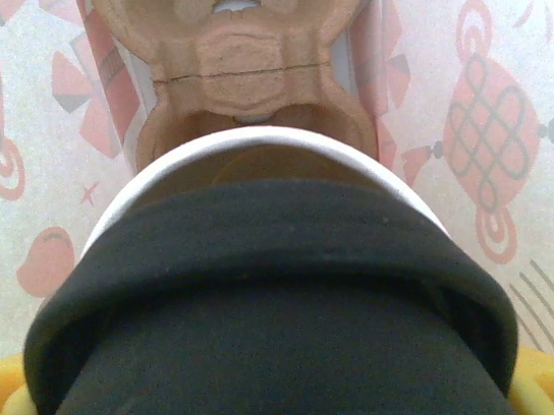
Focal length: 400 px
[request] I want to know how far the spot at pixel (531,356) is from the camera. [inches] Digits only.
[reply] 3.0
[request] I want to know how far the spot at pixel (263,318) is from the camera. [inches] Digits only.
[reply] 1.9
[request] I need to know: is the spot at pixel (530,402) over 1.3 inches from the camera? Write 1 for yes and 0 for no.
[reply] 1
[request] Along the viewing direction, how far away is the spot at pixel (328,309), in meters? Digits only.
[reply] 0.051
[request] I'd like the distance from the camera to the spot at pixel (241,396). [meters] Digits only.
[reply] 0.044
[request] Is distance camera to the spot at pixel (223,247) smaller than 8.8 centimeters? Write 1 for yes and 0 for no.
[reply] 1
